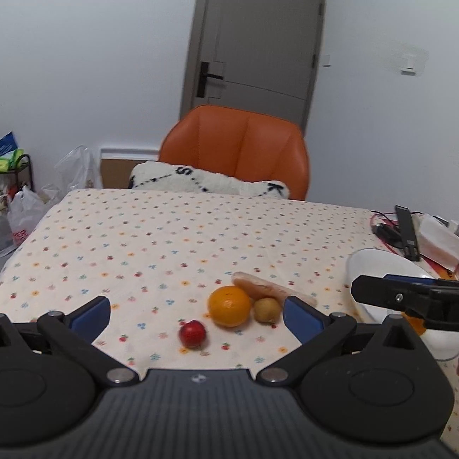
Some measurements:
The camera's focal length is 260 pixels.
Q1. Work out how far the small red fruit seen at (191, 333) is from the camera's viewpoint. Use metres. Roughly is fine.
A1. 0.20

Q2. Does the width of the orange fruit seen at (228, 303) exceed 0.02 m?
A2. Yes

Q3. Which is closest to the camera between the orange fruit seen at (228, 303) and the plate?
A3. orange fruit

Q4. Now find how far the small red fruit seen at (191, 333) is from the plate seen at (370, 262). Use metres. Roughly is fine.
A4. 0.27

